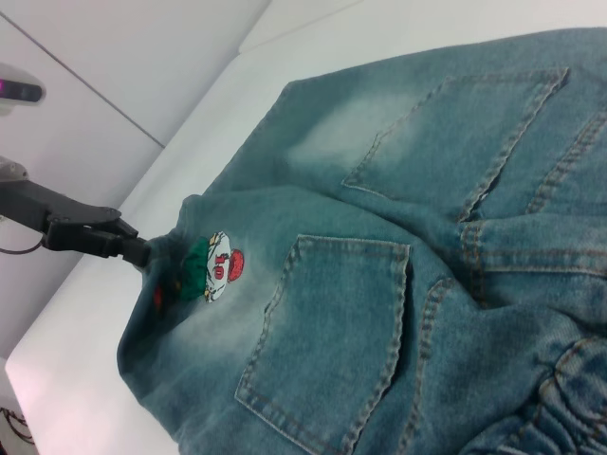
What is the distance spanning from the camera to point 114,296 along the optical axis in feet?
2.13

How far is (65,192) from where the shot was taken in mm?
847

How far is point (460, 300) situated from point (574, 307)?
4.1 cm

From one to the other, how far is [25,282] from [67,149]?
200 mm

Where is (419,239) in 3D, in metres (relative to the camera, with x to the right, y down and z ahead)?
(0.052, 0.005, 0.268)

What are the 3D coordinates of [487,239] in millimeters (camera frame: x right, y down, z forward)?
(76, 4, 245)

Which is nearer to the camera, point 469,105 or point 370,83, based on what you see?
point 469,105

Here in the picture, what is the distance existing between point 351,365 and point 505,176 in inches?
4.93

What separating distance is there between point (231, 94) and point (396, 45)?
0.35 metres

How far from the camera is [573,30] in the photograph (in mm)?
335

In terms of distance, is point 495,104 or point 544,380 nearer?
point 544,380

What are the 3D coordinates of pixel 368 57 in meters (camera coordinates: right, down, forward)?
(0.057, -0.166, 0.559)

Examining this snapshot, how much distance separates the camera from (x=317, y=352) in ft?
1.02

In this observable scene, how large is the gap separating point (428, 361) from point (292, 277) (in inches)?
5.62

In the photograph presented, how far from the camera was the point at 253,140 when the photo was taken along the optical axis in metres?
0.62

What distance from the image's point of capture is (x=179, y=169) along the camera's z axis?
77.6 centimetres

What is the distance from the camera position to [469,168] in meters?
0.33

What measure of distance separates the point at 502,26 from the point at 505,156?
15.9 cm

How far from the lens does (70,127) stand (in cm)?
84.1

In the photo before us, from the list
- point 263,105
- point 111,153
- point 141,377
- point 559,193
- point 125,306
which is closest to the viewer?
point 559,193

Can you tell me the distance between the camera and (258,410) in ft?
1.04

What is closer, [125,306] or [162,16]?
[125,306]

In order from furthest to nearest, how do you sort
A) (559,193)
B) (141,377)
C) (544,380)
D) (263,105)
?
(263,105)
(141,377)
(559,193)
(544,380)
